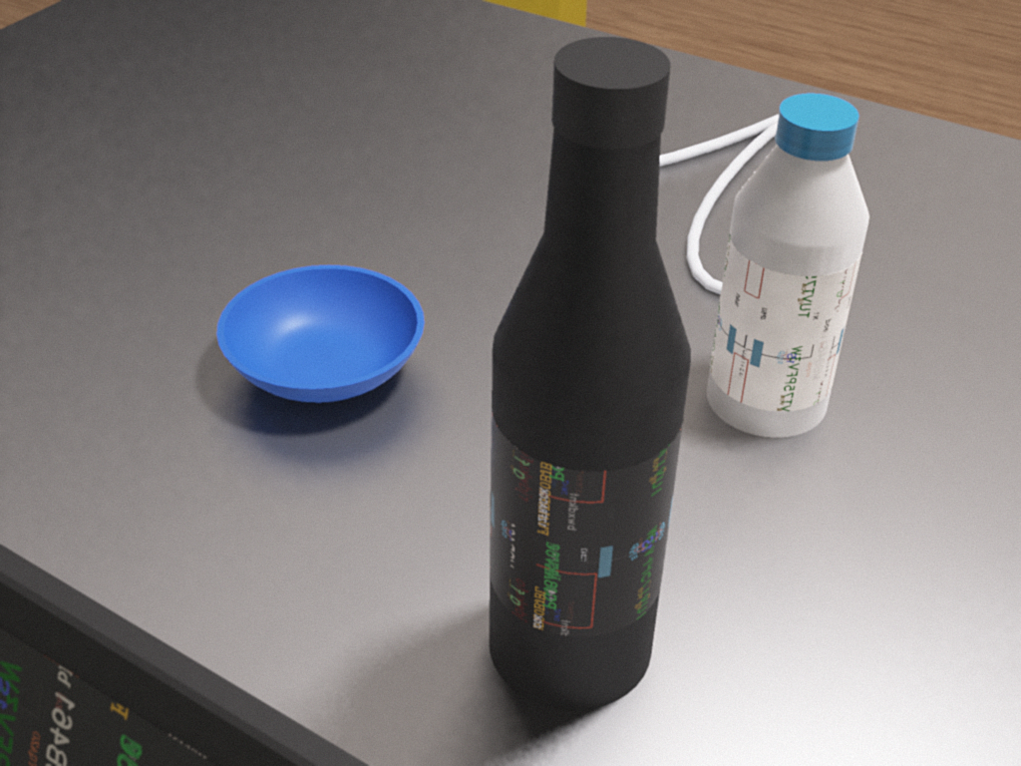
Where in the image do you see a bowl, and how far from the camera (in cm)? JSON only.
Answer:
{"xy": [320, 331], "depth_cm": 62.4}

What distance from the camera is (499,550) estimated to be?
436 millimetres

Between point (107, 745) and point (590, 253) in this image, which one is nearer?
point (107, 745)

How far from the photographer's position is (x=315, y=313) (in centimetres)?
62.7

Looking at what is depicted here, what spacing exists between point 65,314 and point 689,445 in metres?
0.305

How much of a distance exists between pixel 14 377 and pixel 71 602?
1.345ft

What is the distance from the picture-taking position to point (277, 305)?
62.1cm

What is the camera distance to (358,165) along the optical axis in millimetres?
751

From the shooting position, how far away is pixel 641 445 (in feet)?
1.277

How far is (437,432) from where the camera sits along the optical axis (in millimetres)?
576

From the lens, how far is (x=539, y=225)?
0.705 meters

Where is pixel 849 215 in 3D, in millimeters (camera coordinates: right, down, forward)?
(132, -65, 516)

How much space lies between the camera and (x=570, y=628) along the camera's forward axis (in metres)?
0.436

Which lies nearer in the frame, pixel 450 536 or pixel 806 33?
pixel 450 536

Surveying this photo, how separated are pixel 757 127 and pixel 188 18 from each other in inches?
15.50

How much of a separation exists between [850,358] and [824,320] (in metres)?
0.089

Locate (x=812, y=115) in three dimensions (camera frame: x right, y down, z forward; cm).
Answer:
(11.5, -10.2, 50.5)
